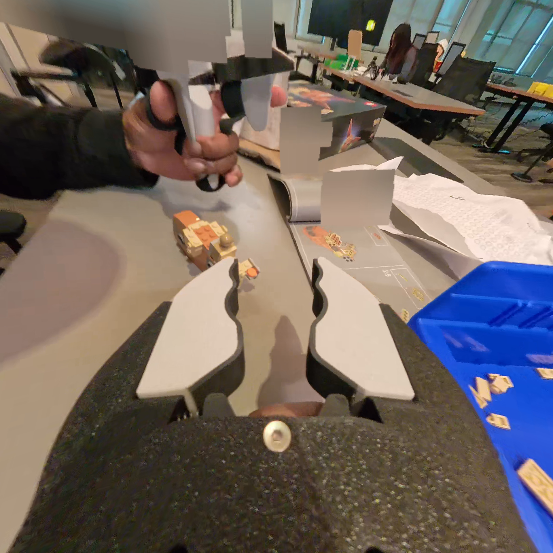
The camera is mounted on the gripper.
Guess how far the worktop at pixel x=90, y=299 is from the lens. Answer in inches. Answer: About 7.9 inches.
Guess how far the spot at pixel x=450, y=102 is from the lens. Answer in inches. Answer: About 84.7 inches.
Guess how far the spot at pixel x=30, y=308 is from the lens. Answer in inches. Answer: About 7.4 inches.
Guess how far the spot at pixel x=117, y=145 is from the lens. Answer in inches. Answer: About 10.5 inches.
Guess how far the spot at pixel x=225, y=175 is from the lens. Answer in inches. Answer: About 10.6 inches.
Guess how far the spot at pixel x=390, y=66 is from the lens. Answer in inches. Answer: About 116.9 inches.
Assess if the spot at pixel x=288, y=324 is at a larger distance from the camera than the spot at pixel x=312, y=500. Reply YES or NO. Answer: YES.
